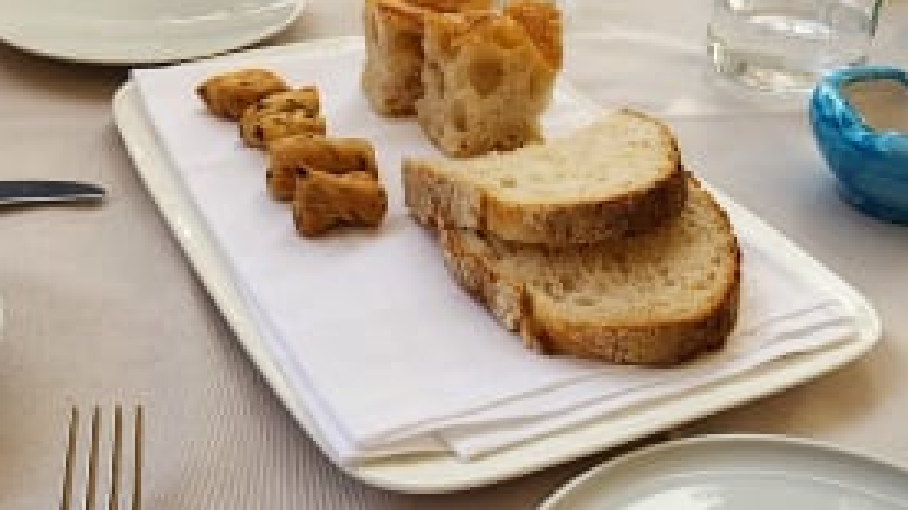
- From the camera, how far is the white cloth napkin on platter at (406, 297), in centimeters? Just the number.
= 45.9
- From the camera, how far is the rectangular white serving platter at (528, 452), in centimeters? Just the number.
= 39.8
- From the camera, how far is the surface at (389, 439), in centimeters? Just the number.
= 39.3
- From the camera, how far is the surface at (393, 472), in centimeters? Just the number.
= 39.0
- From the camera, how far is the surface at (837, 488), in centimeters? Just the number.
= 38.0
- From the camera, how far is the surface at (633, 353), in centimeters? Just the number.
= 42.7
